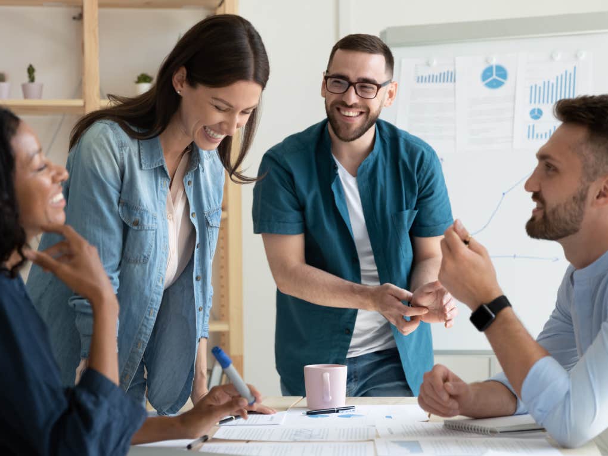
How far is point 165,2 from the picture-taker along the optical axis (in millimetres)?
3588

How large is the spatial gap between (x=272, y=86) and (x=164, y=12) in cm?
61

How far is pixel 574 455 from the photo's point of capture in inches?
52.1

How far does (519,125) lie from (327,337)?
143cm

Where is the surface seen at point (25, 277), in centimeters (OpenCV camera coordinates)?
(-126, 22, 353)

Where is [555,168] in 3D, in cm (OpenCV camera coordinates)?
(51, -12, 163)

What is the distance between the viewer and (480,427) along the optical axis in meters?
1.48

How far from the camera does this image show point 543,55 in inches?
125

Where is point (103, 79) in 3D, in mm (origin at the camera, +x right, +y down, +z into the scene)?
(-939, -694, 3667)

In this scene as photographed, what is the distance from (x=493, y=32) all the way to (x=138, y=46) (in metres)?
1.61

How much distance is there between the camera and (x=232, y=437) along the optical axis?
142 cm

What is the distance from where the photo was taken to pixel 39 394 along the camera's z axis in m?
0.96

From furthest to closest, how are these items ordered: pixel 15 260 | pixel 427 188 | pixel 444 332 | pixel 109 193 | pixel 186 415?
pixel 444 332, pixel 427 188, pixel 109 193, pixel 186 415, pixel 15 260

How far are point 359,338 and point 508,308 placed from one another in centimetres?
83

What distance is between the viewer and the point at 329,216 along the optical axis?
7.57ft

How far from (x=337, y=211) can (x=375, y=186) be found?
134 mm

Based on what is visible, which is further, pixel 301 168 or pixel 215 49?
pixel 301 168

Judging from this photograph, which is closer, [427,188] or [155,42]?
[427,188]

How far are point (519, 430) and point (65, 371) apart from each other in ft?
3.20

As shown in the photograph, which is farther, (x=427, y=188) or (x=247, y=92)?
(x=427, y=188)

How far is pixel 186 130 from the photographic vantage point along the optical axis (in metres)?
1.84

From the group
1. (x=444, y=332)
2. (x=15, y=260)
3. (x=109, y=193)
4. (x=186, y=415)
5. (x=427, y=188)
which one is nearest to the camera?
(x=15, y=260)

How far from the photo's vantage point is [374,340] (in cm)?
225
